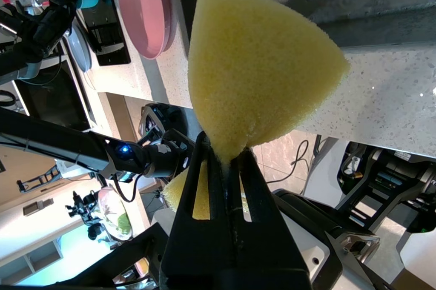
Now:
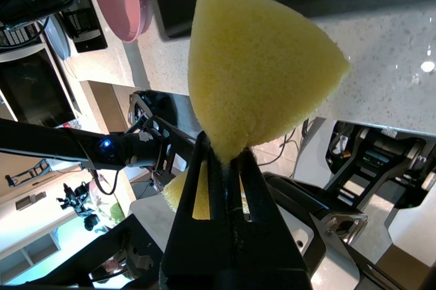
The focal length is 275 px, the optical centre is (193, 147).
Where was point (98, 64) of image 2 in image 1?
[120, 77]
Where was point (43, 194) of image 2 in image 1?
[50, 201]
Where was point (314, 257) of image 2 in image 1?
[330, 275]
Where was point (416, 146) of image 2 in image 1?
[429, 169]
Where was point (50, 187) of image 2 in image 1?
[57, 194]
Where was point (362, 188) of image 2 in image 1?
[374, 210]
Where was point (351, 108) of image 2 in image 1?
[374, 133]
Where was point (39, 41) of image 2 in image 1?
[61, 53]
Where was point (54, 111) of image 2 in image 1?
[67, 120]
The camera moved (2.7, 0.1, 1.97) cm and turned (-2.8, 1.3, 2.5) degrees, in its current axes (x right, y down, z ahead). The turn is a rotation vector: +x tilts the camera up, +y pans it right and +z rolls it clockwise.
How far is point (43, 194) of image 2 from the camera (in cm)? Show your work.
Same point in image 1: (50, 201)
Lens distortion: small
Without the rotation = (50, 201) rotated by (2.8, -1.3, -2.5) degrees = (46, 194)
Disparity in x = 46 − 43 = 3 px, too small to triangulate
Depth ≈ 361.7 cm
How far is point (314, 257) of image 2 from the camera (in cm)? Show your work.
Same point in image 1: (330, 275)
Lens distortion: small
Without the rotation = (330, 275) rotated by (2.8, -1.3, -2.5) degrees = (325, 252)
Disparity in x = 325 − 314 = 11 px
Pixels from centre = 325 − 193 = 132 px
Depth = (focal length × move right − pixels from centre × move ahead) ÷ disparity = (275 × 2.7 − 132 × 1.97) ÷ 11 = (742.5 − 260.04) ÷ 11 = 482.46 ÷ 11 = 43.9 cm
